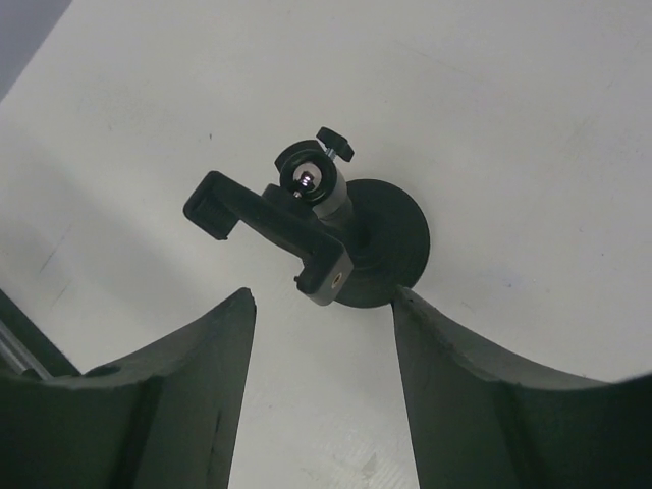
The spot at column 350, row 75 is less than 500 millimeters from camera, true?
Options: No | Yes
Yes
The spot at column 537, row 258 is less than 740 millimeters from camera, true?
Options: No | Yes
Yes
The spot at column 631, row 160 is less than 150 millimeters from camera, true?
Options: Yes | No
No
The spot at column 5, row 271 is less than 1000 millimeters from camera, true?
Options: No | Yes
Yes
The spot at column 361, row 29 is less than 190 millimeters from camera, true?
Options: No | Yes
No
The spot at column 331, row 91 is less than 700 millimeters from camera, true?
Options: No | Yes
Yes
